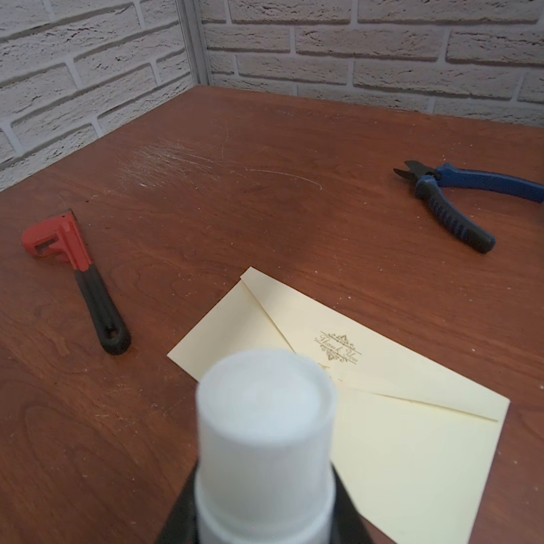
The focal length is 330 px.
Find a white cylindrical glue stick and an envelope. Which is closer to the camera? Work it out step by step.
White cylindrical glue stick: at (277, 479), depth ≈ 5.7 cm
Envelope: at (419, 421), depth ≈ 21.8 cm
Comparison: 5.7 < 21.8
Closer: white cylindrical glue stick
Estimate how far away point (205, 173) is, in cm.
47.6
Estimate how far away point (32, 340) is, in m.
0.30
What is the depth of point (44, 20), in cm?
52.0
